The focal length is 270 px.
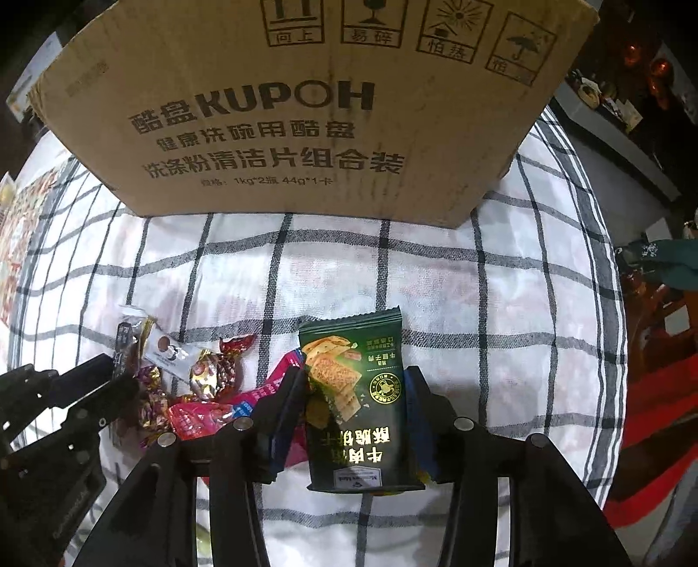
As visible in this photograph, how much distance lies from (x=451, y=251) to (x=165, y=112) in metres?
0.165

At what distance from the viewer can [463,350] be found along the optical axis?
138 mm

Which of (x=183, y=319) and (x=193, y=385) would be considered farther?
(x=183, y=319)

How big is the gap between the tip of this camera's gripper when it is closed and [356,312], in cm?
3.3

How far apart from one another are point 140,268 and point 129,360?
66 millimetres

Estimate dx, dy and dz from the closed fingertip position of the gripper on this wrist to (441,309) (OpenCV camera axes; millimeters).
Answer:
(48, -32, 15)

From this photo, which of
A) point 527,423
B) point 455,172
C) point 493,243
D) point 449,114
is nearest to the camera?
point 449,114

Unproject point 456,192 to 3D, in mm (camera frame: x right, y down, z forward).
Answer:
(51, -53, 118)

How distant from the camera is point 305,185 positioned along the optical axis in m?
0.124

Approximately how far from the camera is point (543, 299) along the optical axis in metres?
0.147

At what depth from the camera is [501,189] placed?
6.64 inches

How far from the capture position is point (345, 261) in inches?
5.89

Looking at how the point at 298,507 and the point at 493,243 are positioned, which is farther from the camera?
the point at 493,243

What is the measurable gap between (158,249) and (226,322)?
8.2cm

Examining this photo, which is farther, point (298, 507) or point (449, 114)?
point (298, 507)

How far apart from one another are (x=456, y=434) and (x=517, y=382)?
0.093 metres

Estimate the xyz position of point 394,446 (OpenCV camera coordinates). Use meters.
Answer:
(0.017, 0.059, 0.097)

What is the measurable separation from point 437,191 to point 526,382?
122 millimetres

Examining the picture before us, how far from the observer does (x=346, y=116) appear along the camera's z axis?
0.080m

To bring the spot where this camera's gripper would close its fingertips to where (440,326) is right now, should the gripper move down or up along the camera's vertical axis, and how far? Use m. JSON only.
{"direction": "up", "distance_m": 0.022}

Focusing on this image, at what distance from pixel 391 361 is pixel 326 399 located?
3.2 centimetres

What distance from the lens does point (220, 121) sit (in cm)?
7.9

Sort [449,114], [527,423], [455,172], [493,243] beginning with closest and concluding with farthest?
[449,114], [455,172], [527,423], [493,243]

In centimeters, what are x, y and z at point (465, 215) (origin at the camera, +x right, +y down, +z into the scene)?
(6.4, -4.9, 13.8)

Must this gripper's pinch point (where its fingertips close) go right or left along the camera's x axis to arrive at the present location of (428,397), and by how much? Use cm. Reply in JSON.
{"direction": "right", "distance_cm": 2.6}

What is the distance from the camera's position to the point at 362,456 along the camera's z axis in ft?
0.316

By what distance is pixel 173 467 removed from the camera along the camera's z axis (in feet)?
0.167
